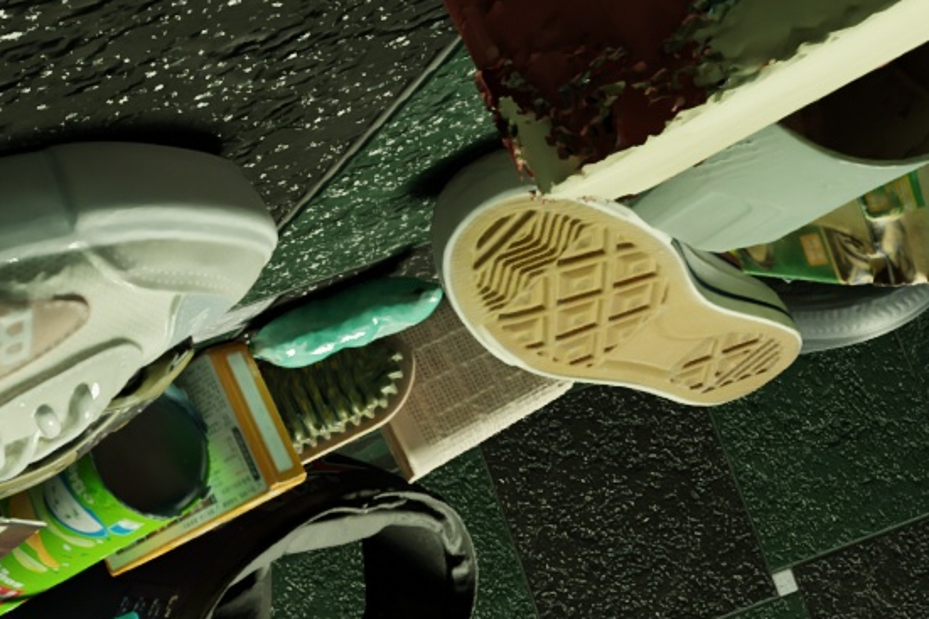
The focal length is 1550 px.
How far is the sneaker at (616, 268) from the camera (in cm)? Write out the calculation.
Opposite edges: (436, 202), (791, 365)
Actual size across the line of sight ≈ 16.7 cm
Size in the image = sqrt((791 - 436)^2 + (365 - 202)^2) = 391 px
Distance = focal length * actual size / size in the image = 1550 * 16.7 / 391 = 66.2 cm
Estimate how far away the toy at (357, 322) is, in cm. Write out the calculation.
Opposite edges: (253, 353), (440, 287)
Actual size across the line of sight ≈ 9.4 cm
Size in the image = sqrt((440 - 253)^2 + (353 - 287)^2) = 198 px
Distance = focal length * actual size / size in the image = 1550 * 9.4 / 198 = 73.6 cm
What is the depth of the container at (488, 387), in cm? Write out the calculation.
Opposite edges: (405, 476), (570, 382)
Actual size across the line of sight ≈ 11.3 cm
Size in the image = sqrt((570 - 405)^2 + (476 - 382)^2) = 190 px
Distance = focal length * actual size / size in the image = 1550 * 11.3 / 190 = 92.2 cm
